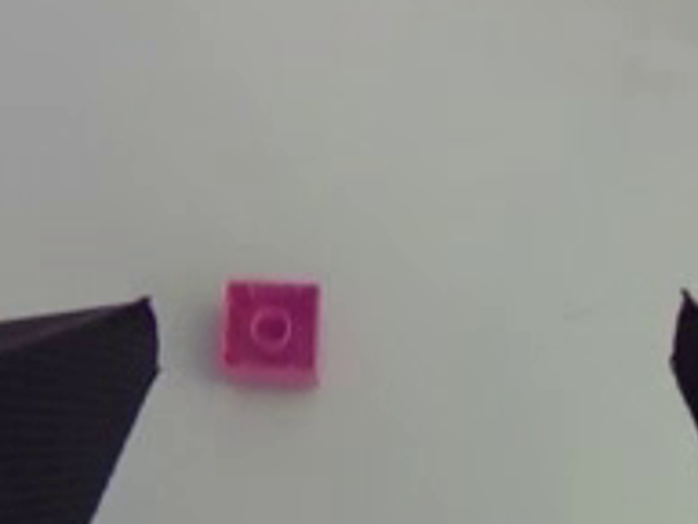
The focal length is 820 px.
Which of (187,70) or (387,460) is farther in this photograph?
(187,70)

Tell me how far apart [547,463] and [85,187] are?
203 mm

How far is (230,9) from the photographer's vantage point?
1.162ft

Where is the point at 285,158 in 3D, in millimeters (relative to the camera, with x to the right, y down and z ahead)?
(-25, -40, 322)

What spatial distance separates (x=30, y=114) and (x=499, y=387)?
8.70 inches

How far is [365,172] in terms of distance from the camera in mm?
319

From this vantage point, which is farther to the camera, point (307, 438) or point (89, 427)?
point (307, 438)

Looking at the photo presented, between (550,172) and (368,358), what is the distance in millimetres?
104

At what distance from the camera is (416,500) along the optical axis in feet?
0.881

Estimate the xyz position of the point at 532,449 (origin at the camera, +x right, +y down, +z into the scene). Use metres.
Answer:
(0.061, 0.066, 0.274)

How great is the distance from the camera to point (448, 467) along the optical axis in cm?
27.3

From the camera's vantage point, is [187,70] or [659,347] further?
[187,70]

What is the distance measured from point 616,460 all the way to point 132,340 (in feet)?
0.701

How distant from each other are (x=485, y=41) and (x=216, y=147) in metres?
0.125

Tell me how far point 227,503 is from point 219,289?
0.078 m

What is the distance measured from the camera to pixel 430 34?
1.138 feet

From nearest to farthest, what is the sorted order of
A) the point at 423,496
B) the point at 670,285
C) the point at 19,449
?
the point at 19,449 < the point at 423,496 < the point at 670,285

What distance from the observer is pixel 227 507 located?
0.880 ft

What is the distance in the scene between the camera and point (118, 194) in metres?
0.316

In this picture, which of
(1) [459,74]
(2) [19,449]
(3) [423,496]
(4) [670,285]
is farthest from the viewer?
(1) [459,74]

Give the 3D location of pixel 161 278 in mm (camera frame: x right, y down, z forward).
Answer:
(-69, 7, 302)

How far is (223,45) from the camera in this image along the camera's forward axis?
1.133 ft

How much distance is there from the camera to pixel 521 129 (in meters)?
0.327
